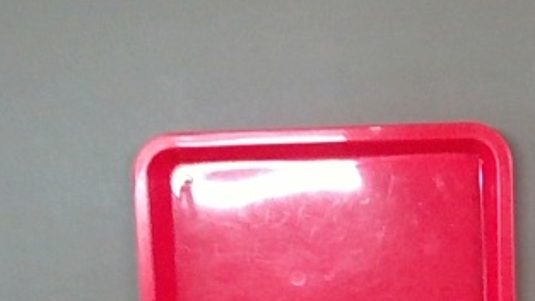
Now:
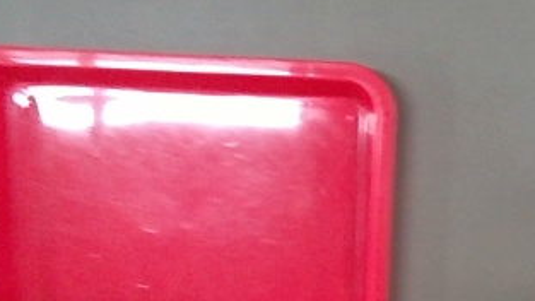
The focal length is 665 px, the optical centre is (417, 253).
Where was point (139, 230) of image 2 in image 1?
[286, 284]
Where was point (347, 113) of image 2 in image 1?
[467, 167]
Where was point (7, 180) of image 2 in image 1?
[171, 249]
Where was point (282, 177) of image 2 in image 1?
[412, 226]
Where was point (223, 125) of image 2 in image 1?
[357, 186]
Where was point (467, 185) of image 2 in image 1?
out of view
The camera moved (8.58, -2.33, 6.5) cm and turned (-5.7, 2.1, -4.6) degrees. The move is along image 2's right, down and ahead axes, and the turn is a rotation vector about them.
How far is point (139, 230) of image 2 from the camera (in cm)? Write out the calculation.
Same point in image 1: (286, 284)
Lens distortion: small
With the camera's turn undone = (286, 284) rotated by (5.7, -2.1, 4.6) degrees = (261, 206)
Shift in x = 261 - 139 = 122 px
Pixels from centre = 261 - 417 = -156 px
Depth = (focal length × move right - pixels from centre × move ahead) / shift = (665 × 8.58 - (-156) × 6.5) / 122 = (5705.7 - (-1014)) / 122 = 6719.7 / 122 = 55.1 cm
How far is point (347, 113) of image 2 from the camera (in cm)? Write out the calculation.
Same point in image 1: (467, 167)
Lens distortion: small
With the camera's turn undone = (467, 167) rotated by (5.7, -2.1, 4.6) degrees = (453, 102)
Shift in x = 453 - 347 = 106 px
Pixels from centre = 453 - 417 = 36 px
Depth = (focal length × move right - pixels from centre × move ahead) / shift = (665 × 8.58 - 36 × 6.5) / 106 = (5705.7 - 234) / 106 = 5471.7 / 106 = 51.6 cm
